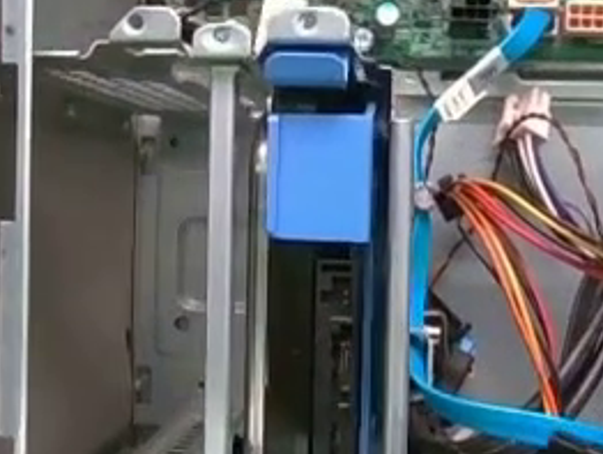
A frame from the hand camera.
Measured from the camera, the closer of the surface at column 242, row 418 and the surface at column 479, row 229 is the surface at column 242, row 418.
Judging by eye, the surface at column 512, row 8 is 12 inches from the camera.
From where the picture was taken, the surface at column 201, row 374 is about 14 inches away.
From the lens, the surface at column 235, row 86 is about 8 inches away.
